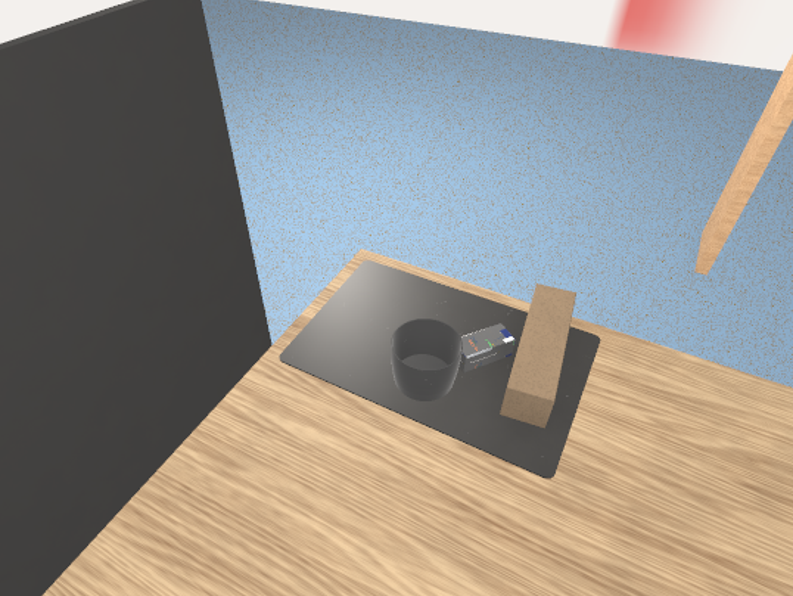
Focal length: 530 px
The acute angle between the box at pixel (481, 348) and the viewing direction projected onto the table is 63 degrees.
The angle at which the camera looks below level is 42 degrees.
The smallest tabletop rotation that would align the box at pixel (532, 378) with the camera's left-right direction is 70 degrees.
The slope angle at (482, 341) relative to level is 1 degree.
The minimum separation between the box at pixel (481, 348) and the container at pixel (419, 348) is 0.9 centimetres.
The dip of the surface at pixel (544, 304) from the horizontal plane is 0 degrees.
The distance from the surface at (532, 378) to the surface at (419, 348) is 16.8 centimetres.
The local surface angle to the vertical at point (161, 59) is 0 degrees.
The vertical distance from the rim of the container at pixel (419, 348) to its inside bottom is 6.6 centimetres.
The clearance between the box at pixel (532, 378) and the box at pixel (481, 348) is 0.7 centimetres.
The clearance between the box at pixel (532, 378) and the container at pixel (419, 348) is 6.5 centimetres.
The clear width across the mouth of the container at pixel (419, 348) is 9.1 centimetres.
